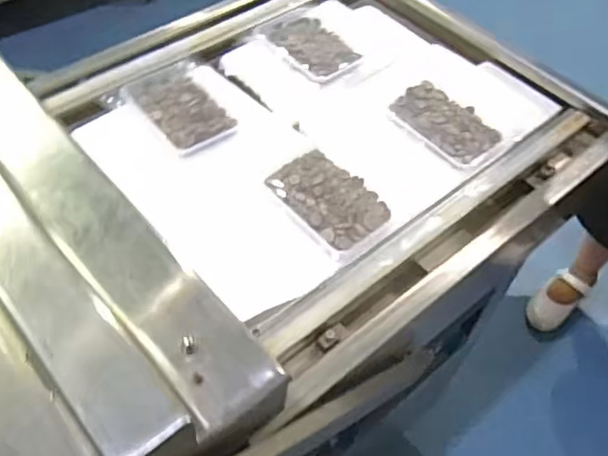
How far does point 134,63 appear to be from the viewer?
2.958 feet

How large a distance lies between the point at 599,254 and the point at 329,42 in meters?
1.020

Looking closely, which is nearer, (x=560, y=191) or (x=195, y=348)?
(x=195, y=348)

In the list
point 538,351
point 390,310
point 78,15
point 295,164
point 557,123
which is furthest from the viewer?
point 78,15

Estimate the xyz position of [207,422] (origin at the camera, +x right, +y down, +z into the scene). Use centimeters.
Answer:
(-7.4, 14.9, 47.5)

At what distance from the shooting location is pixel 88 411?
16.25 inches

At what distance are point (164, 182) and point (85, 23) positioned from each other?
1.980 meters

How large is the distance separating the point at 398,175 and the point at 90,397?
0.488 meters

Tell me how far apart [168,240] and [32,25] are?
2.001 meters

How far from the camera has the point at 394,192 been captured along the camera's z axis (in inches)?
30.16

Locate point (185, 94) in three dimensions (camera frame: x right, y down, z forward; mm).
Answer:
(-165, -185, 859)

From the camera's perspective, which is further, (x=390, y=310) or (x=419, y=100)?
(x=419, y=100)

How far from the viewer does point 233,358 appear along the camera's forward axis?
497 mm

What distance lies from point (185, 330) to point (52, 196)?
0.199 m

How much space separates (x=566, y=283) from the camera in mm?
1588

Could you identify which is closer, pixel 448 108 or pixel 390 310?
pixel 390 310

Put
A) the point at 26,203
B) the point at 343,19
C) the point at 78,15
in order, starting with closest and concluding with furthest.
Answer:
1. the point at 26,203
2. the point at 343,19
3. the point at 78,15

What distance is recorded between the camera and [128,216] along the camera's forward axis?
58.0 centimetres

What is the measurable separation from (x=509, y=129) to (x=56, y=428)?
26.76 inches

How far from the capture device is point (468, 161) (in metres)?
0.818

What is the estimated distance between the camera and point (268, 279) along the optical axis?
26.49 inches

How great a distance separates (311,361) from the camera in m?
0.648

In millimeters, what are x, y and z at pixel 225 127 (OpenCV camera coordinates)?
(-106, -135, 837)
